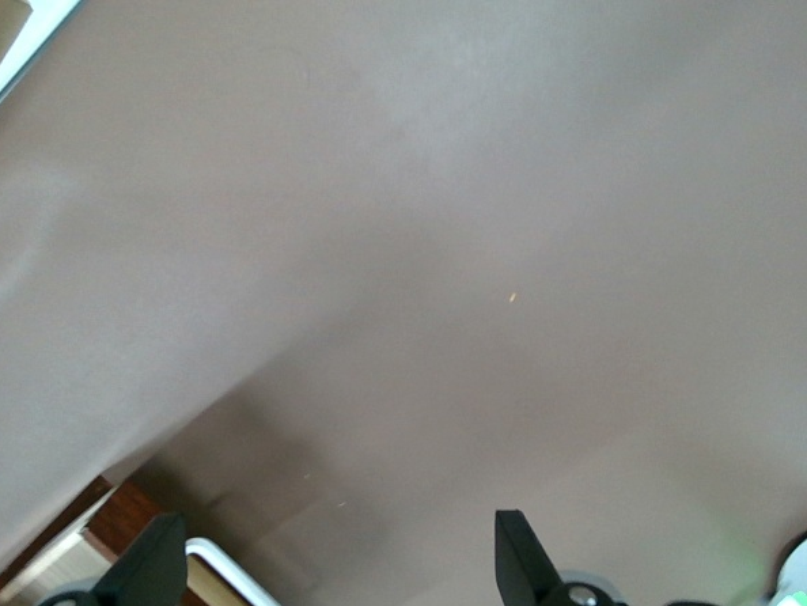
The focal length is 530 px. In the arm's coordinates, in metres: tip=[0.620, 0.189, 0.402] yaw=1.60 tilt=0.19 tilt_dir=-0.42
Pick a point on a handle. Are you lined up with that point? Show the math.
Handle: at (243, 591)
Spot straight below the gripper: (392, 276)
Offset right in the image: about -0.136 m
Offset up in the image: about -0.273 m
Image right, in the arm's axes = (cos(yaw), sin(yaw)) = (cos(1.60), sin(1.60)) = (-0.029, 1.000)
Image up, in the arm's axes = (-sin(yaw), cos(yaw)) = (-1.000, -0.029)
Move = offset right * image right + offset up * image up = -0.136 * (-0.029, 1.000) + (-0.273) * (-1.000, -0.029) = (0.277, -0.128) m
New position = tip + move = (0.620, 0.189) + (0.277, -0.128) = (0.897, 0.061) m
Length of the move = sqrt(0.277^2 + (-0.128)^2) = 0.305 m
Lined up (within 0.02 m)? 0.305 >= 0.02, so no
